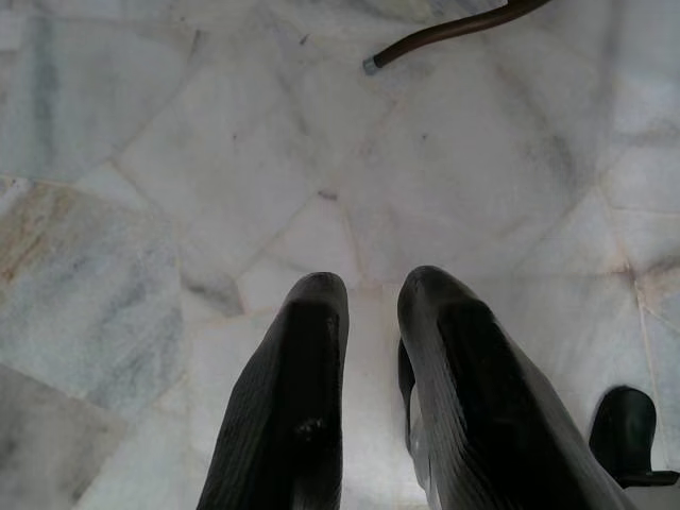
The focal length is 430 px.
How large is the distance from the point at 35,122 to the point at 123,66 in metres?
0.20

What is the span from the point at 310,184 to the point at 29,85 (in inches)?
24.14

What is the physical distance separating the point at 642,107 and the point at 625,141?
0.06m

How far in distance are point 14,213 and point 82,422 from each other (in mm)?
392

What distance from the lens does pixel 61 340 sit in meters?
0.70

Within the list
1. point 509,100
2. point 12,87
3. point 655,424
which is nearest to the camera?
point 655,424

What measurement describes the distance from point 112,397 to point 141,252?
9.29 inches

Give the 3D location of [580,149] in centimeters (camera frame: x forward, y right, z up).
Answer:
(65.4, 36.2, 15.8)

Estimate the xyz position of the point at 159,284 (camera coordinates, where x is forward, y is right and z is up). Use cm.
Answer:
(69.8, -29.9, -5.1)

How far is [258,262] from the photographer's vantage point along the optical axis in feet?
2.24

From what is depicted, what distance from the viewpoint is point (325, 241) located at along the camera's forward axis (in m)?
0.67

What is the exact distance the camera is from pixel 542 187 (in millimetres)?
650

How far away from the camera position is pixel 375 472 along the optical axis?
608 millimetres

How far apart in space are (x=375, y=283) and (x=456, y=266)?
0.405ft

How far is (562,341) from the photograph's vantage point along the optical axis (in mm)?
616

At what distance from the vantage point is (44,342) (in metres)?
0.71

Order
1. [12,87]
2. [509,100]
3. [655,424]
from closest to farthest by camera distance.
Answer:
[655,424] < [509,100] < [12,87]

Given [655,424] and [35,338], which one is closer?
[655,424]

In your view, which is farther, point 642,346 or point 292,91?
point 292,91

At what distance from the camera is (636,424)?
1.873 feet

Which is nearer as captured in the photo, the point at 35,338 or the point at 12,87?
the point at 35,338

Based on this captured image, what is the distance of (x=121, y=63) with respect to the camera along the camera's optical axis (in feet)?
2.67

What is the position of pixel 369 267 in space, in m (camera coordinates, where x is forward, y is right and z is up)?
(0.660, 0.039, -0.022)
